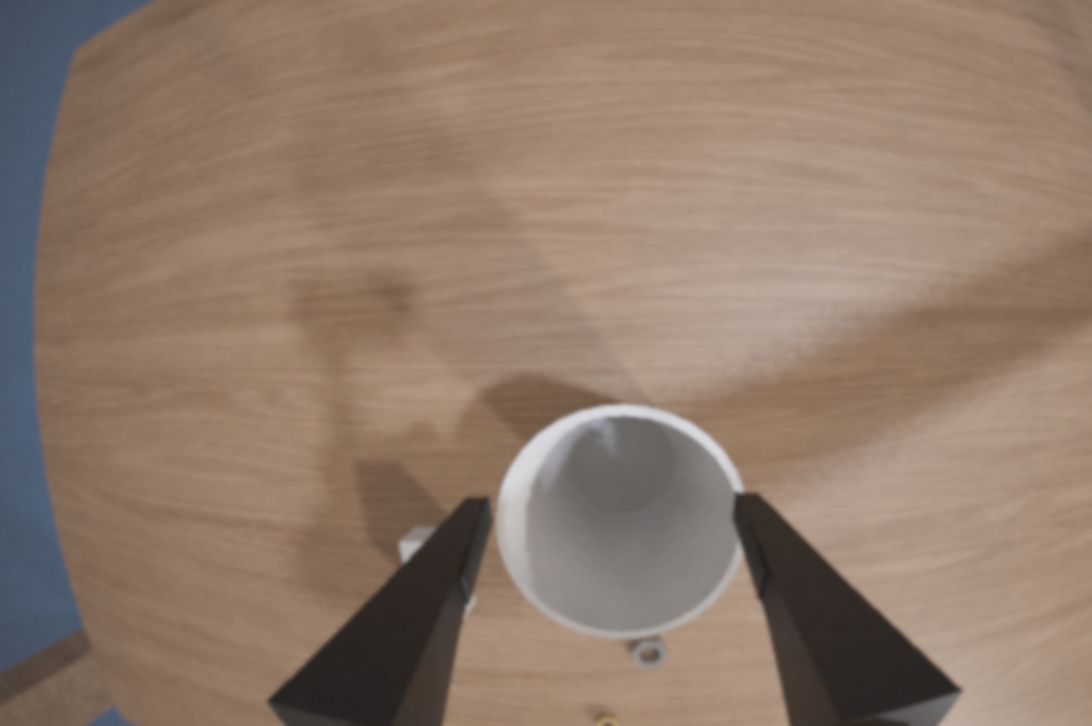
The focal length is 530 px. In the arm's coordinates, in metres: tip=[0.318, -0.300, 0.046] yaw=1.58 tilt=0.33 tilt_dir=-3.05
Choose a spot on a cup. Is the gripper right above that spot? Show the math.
Cup: at (620, 521)
Spot straight below the gripper: (618, 436)
Gap right in the image ≈ 0.001 m
Gap up in the image ≈ -0.044 m
Image right, in the arm's axes = (cos(yaw), sin(yaw)) = (cos(1.58), sin(1.58)) = (-0.009, 1.000)
Image up, in the arm's axes = (-sin(yaw), cos(yaw)) = (-1.000, -0.009)
Move = gap right × image right + gap up × image up = 0.001 × (-0.009, 1.000) + (-0.044) × (-1.000, -0.009) = (0.044, 0.001) m
Target = tip + move = (0.318, -0.300) + (0.044, 0.001) = (0.362, -0.299) m
Length of the move = √(0.044² + 0.001²) = 0.044 m
Lined up (within 0.02 m)? 0.044 ≥ 0.02, so no
